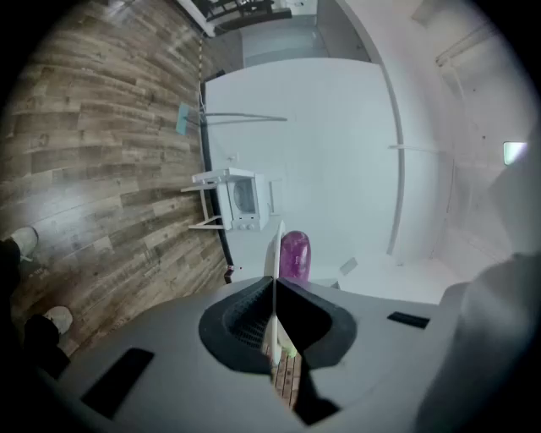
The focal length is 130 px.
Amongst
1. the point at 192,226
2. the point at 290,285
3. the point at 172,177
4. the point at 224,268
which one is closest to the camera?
the point at 290,285

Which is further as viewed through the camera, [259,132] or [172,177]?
[259,132]

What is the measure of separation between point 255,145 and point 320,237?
113.1 cm

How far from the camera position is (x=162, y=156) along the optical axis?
2.489 feet

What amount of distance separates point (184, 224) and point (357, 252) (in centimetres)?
179.6

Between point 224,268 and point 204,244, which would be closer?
point 204,244

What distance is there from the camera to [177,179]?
3.046ft

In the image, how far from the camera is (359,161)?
1.00 m

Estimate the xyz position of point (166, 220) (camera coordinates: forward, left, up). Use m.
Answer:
(0.823, 0.803, -0.036)

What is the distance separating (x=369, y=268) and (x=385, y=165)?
112.9 centimetres

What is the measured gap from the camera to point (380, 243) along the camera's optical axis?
3.903 feet

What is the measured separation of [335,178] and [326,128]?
46.6 centimetres

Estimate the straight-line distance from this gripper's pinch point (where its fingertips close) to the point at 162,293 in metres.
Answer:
1.13

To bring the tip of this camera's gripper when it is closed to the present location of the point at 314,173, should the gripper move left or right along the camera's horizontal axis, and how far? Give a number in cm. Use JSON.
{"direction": "right", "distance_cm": 38.6}

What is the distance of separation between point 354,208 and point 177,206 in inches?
64.04

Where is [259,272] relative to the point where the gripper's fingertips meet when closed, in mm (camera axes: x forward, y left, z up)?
(1387, 160, -653)

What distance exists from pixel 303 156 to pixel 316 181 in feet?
0.87

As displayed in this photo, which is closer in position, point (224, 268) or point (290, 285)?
point (290, 285)

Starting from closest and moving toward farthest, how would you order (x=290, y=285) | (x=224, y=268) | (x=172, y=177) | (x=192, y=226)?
(x=290, y=285), (x=172, y=177), (x=192, y=226), (x=224, y=268)

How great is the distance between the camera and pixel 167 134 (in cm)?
76.7

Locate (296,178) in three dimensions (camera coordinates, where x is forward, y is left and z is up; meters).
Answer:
(1.156, -0.233, 0.345)

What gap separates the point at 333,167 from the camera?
41.92 inches

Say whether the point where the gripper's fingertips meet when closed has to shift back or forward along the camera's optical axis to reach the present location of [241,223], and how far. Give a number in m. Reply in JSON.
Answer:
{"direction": "forward", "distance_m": 0.877}

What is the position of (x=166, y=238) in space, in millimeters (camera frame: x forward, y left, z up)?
(806, 803, -178)

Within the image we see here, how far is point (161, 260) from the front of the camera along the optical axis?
746mm

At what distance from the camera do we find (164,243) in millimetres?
786

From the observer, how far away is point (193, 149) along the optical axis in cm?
108.5
